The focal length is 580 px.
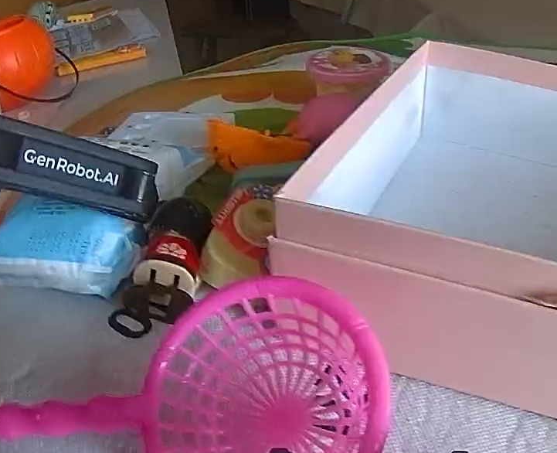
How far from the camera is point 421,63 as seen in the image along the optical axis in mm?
324

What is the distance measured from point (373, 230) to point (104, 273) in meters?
0.126

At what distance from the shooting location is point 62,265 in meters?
0.244

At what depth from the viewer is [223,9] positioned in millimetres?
2263

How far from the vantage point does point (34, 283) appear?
25.1cm

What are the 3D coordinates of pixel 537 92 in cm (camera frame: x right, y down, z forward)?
(14.8, -8.4, 30.9)

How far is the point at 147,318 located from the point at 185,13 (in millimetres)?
2191

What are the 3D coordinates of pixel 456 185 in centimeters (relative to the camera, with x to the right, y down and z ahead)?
(9.9, -2.5, 31.5)

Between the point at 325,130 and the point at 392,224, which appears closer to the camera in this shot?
the point at 392,224

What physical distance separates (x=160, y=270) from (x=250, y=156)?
0.094 metres

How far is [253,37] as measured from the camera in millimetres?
1627

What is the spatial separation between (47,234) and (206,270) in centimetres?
7.6

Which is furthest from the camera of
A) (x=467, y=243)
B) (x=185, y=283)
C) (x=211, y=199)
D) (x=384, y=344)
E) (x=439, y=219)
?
(x=211, y=199)

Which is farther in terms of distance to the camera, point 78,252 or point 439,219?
point 439,219

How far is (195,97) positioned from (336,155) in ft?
0.835

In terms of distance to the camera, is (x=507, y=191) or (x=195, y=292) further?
(x=507, y=191)

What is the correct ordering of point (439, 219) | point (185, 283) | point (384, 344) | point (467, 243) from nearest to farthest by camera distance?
point (467, 243) < point (384, 344) < point (185, 283) < point (439, 219)

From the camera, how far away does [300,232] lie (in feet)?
0.647

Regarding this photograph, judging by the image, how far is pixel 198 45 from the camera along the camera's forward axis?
1.662 m

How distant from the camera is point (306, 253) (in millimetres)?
198

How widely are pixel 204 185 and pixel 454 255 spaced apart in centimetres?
19.4

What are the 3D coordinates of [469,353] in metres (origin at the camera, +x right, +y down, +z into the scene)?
(0.066, 0.044, 0.189)

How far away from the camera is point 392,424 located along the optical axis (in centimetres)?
19.6
